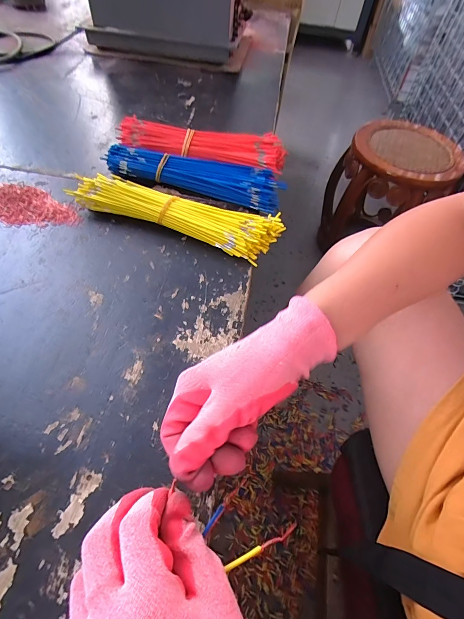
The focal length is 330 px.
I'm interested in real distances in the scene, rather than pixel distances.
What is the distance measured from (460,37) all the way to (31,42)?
1194 mm

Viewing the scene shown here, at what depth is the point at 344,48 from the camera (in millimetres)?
2199

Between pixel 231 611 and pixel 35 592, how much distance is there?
0.147 meters

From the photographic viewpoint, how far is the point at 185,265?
393mm

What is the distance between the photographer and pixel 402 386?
0.384 m

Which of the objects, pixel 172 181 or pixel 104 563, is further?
pixel 172 181

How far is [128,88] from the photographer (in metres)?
0.646

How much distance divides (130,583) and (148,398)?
0.505 ft

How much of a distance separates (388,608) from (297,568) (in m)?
0.379

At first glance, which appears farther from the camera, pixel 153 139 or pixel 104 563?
pixel 153 139

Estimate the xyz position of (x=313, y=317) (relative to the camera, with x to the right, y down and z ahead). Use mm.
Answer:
(58, 5, 232)

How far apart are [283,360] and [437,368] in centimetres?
25.5

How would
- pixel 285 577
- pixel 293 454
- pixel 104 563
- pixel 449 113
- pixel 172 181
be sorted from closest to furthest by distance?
pixel 104 563, pixel 172 181, pixel 285 577, pixel 293 454, pixel 449 113

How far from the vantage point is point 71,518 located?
245mm

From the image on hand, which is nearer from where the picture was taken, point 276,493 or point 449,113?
point 276,493

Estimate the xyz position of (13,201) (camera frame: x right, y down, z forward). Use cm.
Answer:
(-28.7, -14.3, 43.2)

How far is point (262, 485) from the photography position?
0.757m

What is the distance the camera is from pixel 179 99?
63.1 cm

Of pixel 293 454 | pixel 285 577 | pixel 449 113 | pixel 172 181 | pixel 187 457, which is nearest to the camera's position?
pixel 187 457

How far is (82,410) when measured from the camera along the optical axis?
291 mm

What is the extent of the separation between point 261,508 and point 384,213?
1.123 meters

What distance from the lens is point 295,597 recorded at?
65.5 cm

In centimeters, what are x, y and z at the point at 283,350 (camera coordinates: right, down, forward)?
(3.5, 2.7, 21.8)
